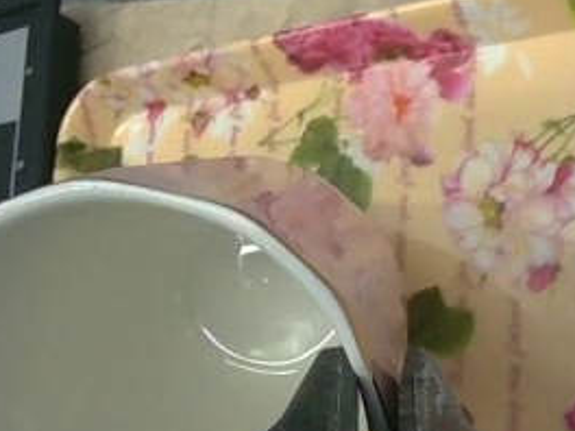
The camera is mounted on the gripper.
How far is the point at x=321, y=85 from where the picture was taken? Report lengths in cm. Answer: 27cm.
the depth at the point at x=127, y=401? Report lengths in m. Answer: 0.17m.
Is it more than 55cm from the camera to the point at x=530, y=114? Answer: No.
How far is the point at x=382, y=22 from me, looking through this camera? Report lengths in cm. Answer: 25cm.
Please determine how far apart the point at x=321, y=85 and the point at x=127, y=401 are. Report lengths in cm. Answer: 13cm.
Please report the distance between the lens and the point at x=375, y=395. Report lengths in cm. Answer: 12cm.
